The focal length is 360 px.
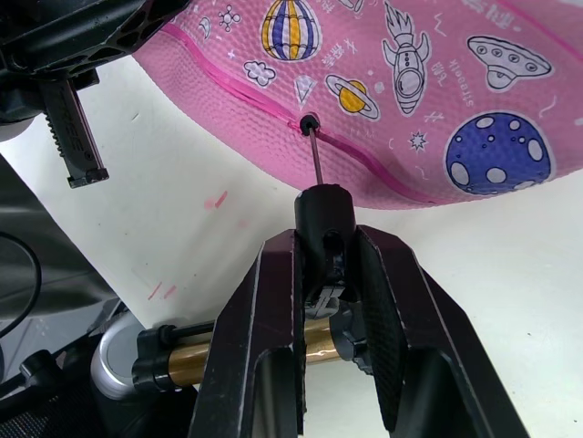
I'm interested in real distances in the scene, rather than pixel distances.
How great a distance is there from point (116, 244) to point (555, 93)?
1.013 feet

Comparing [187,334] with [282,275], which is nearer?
[282,275]

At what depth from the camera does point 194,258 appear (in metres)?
0.276

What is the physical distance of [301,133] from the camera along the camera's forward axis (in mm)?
118

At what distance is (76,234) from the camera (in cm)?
31.5

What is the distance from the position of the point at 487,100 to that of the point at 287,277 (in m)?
0.065

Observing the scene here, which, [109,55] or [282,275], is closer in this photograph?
[282,275]

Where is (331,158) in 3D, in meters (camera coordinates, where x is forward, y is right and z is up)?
(0.118, 0.013, 0.019)

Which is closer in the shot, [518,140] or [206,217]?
[518,140]

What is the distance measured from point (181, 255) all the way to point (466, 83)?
0.785ft

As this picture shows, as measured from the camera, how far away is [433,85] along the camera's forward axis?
0.314 ft

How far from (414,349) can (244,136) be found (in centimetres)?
9.4

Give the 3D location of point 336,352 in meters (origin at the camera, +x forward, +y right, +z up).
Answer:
(0.198, 0.025, -0.075)

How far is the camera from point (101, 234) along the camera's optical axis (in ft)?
1.004

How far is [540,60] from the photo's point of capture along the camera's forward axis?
78 millimetres

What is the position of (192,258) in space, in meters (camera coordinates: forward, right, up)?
(0.277, -0.076, -0.032)

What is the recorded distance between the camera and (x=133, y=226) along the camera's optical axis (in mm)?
294

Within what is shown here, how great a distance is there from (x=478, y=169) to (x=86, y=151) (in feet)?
0.421

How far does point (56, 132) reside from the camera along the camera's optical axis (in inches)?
4.77

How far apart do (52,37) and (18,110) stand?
31 mm

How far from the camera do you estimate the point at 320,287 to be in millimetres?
90

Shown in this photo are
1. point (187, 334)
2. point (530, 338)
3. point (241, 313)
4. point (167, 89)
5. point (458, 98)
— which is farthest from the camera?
point (187, 334)

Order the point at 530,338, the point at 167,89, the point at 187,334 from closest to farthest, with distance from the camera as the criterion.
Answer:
the point at 167,89
the point at 530,338
the point at 187,334
